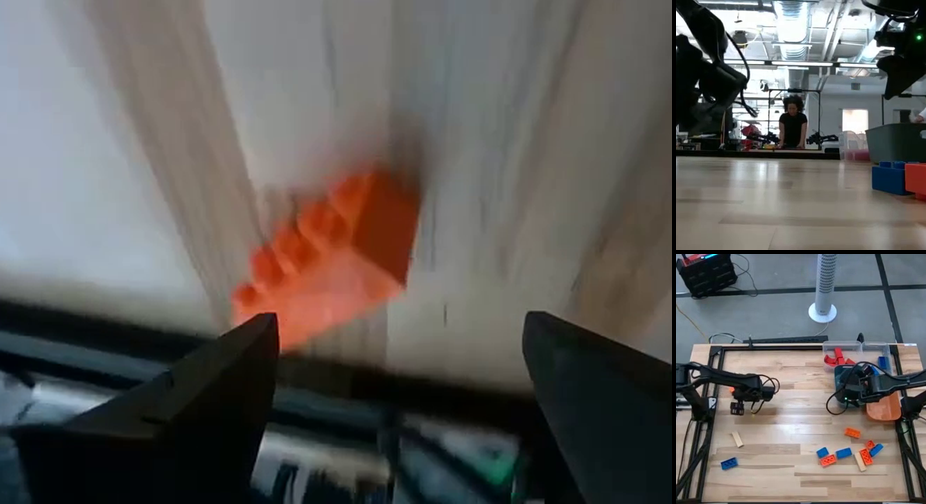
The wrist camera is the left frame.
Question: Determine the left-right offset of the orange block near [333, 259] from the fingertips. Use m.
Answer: About 0.017 metres to the left.

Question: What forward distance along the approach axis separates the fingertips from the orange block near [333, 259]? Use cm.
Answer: Around 2.0 centimetres forward.

